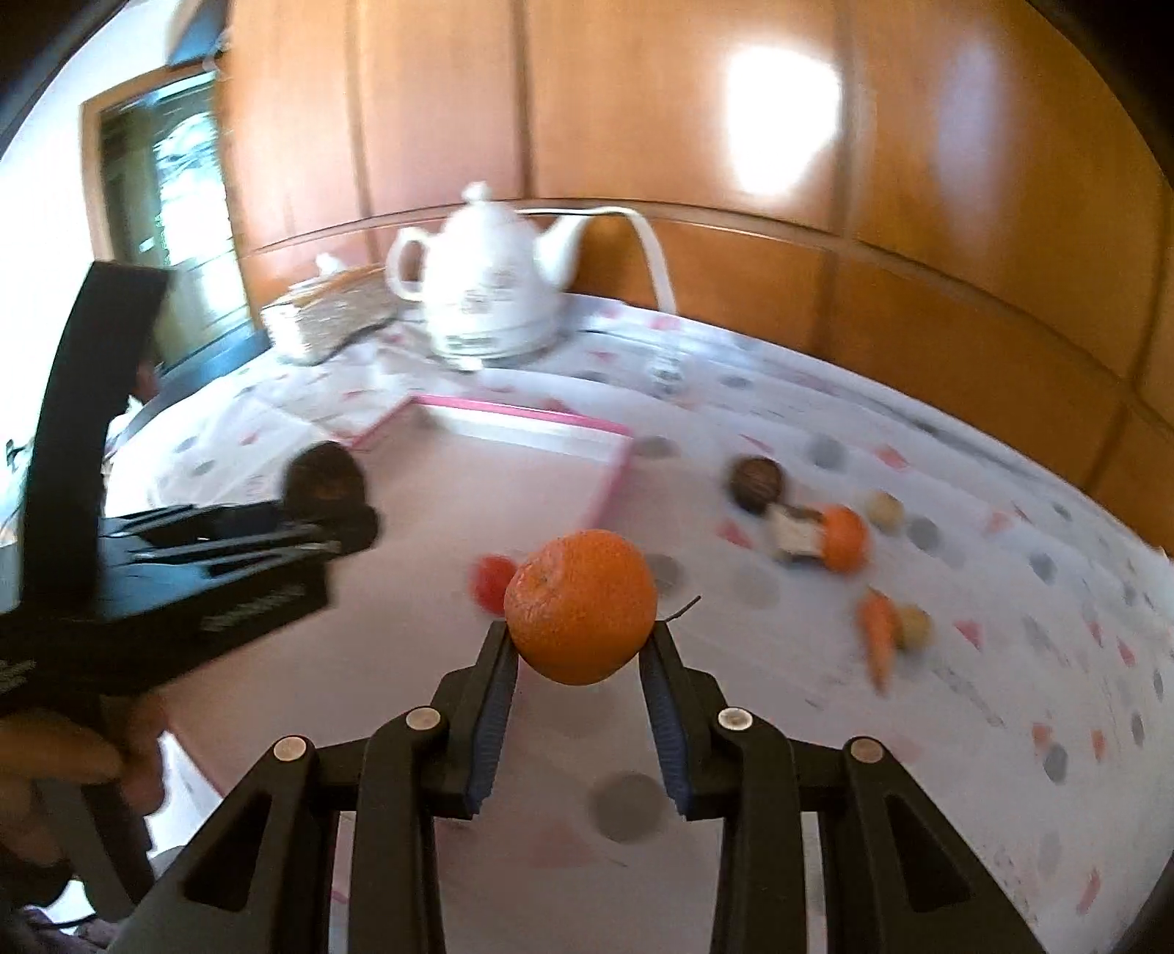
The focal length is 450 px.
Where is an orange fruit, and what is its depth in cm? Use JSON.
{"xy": [580, 604], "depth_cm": 10.2}
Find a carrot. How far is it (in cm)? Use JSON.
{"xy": [878, 621], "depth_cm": 20.0}
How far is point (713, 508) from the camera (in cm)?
27.7
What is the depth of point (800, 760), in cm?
6.8
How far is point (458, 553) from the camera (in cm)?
25.1
